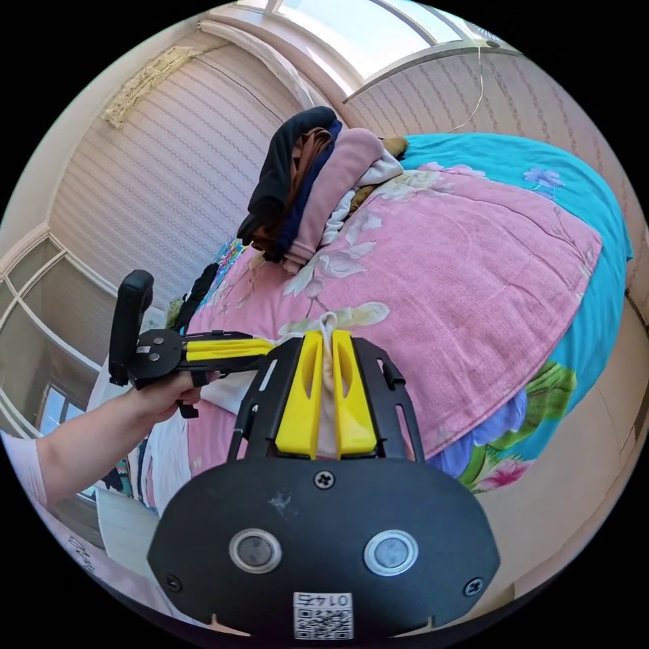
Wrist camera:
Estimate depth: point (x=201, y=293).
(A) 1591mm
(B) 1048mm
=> (B) 1048mm
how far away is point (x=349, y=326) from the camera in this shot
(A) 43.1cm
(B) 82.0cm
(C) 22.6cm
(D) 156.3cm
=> (C) 22.6cm
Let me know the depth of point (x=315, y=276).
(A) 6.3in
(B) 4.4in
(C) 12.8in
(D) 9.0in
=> (C) 12.8in
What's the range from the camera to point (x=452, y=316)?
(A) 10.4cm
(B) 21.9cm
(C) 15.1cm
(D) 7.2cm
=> (C) 15.1cm
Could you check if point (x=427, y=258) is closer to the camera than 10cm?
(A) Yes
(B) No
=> (B) No
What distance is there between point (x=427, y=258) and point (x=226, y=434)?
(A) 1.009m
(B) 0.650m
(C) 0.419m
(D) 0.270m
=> (C) 0.419m
